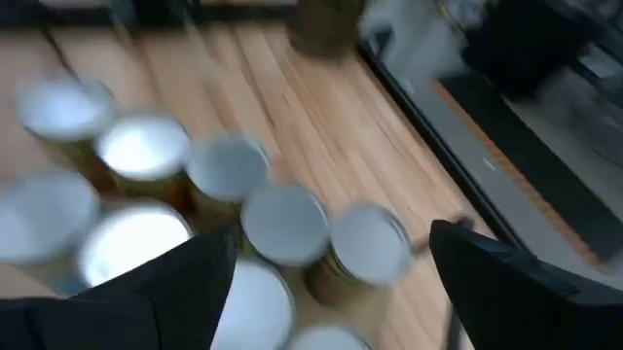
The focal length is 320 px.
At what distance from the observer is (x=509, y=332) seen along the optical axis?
7.1cm

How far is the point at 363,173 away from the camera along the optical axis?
0.48 meters

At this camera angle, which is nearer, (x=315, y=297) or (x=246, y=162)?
(x=246, y=162)

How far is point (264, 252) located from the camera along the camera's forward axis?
0.22 m

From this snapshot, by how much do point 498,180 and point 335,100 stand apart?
190.5 cm

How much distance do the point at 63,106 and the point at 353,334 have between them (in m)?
0.28

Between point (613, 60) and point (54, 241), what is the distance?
3.14 m

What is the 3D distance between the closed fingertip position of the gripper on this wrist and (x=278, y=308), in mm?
126

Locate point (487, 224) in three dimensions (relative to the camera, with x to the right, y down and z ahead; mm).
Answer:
(269, 72, 477)

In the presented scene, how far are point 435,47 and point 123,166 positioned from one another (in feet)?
9.87

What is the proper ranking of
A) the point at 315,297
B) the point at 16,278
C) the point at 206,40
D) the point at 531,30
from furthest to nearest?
the point at 531,30 → the point at 206,40 → the point at 315,297 → the point at 16,278

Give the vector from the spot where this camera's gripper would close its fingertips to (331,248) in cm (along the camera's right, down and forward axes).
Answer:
(0.5, 3.6, 13.3)

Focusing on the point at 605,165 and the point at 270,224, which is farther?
the point at 605,165

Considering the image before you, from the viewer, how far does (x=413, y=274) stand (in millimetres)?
404

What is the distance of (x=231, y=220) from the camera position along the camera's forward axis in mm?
263

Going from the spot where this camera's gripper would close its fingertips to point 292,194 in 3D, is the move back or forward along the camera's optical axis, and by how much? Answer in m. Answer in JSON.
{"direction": "forward", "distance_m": 0.145}

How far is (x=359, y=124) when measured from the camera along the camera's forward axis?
0.53 m

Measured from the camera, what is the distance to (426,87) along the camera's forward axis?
2410 mm

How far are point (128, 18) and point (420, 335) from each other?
63.6cm

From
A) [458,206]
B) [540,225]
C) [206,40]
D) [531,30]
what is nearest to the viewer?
[458,206]

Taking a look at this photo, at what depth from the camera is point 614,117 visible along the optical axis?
238.3 cm

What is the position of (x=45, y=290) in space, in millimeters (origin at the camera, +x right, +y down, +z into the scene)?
(-218, 93, 256)

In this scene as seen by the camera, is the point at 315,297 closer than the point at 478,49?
Yes

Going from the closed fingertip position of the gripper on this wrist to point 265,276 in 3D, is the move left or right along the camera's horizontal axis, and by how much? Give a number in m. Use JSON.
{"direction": "left", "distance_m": 0.042}

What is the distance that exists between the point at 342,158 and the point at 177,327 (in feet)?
1.40

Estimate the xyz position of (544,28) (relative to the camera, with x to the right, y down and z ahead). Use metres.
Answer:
(1.572, -1.000, 2.096)

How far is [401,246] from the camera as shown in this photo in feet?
0.83
